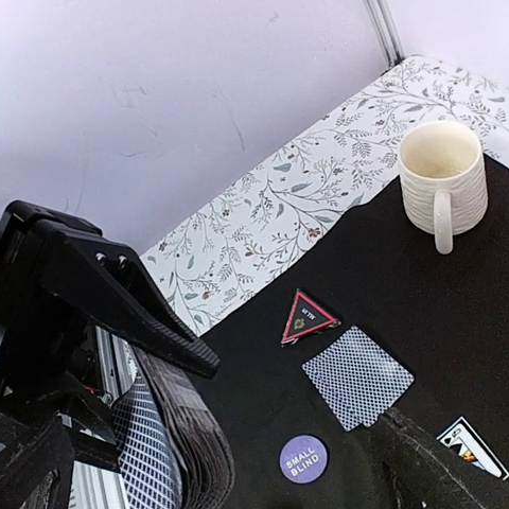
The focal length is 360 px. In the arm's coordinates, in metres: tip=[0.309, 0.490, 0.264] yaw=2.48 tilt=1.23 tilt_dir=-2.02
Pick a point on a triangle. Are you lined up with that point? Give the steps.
Triangle: pixel (306, 318)
Where the gripper would land if lowered straight down: (233, 441)
Gap right in the picture ~ -0.033 m, ignoring height (the point only appears right of the landing spot because of the viewpoint)
Gap up in the picture ~ 0.172 m
Picture right, in the arm's axes = (cos(yaw), sin(yaw)) = (cos(2.48), sin(2.48)) = (-0.789, 0.614)
Picture up, in the arm's axes = (-sin(yaw), cos(yaw)) = (-0.614, -0.789)
Move = gap right * picture right + gap up * picture up = -0.033 * (-0.789, 0.614) + 0.172 * (-0.614, -0.789) = (-0.080, -0.156) m
New position = tip + move = (0.309, 0.490) + (-0.080, -0.156) = (0.229, 0.334) m
Distance to move = sqrt((-0.080)**2 + (-0.156)**2) = 0.175 m
Lined up (within 0.02 m)? 0.175 >= 0.02, so no
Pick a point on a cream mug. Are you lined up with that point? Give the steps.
Cream mug: pixel (441, 163)
Where the gripper would land if lowered straight down: (233, 441)
Gap right in the picture ~ 0.175 m
Gap up in the picture ~ 0.280 m
Picture right, in the arm's axes = (cos(yaw), sin(yaw)) = (cos(2.48), sin(2.48)) = (-0.789, 0.614)
Picture up, in the arm's axes = (-sin(yaw), cos(yaw)) = (-0.614, -0.789)
Move = gap right * picture right + gap up * picture up = 0.175 * (-0.789, 0.614) + 0.280 * (-0.614, -0.789) = (-0.310, -0.113) m
New position = tip + move = (0.309, 0.490) + (-0.310, -0.113) = (-0.001, 0.377) m
Distance to move = sqrt((-0.310)**2 + (-0.113)**2) = 0.330 m
Lined up (within 0.02 m)? 0.330 >= 0.02, so no
